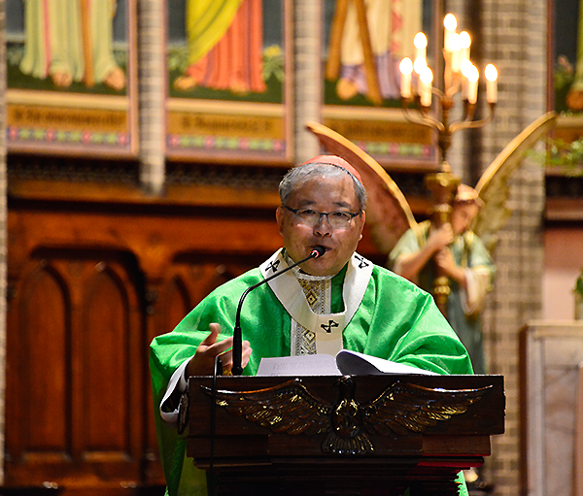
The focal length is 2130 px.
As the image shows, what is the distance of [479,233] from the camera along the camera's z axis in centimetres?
1510

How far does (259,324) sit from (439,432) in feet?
4.51

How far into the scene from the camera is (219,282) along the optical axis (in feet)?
57.2

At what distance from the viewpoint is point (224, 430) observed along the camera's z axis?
4.30 meters

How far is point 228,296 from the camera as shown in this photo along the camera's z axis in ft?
18.4

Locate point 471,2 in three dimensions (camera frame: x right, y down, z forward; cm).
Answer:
(153, -209, 1812)

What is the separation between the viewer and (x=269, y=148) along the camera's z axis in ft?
56.7

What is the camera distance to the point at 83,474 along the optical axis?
16500mm

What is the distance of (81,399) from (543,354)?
560 centimetres

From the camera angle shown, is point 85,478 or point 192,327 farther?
point 85,478

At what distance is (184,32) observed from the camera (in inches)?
677

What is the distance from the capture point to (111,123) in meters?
16.7

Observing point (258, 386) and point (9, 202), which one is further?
point (9, 202)

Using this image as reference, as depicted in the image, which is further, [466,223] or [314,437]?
[466,223]

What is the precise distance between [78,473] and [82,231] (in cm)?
190

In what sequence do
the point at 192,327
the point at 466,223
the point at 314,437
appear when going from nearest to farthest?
the point at 314,437 < the point at 192,327 < the point at 466,223

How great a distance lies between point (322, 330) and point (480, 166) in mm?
12343

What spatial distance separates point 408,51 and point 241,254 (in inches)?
87.6

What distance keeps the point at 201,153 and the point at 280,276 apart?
1138cm

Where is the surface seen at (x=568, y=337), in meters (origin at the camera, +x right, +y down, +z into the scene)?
(1.55, 0.50, 11.92)

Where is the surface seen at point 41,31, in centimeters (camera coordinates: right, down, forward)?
(-193, -167, 1647)

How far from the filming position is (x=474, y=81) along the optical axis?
13031 mm

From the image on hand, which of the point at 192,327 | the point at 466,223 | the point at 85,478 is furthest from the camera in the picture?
the point at 85,478
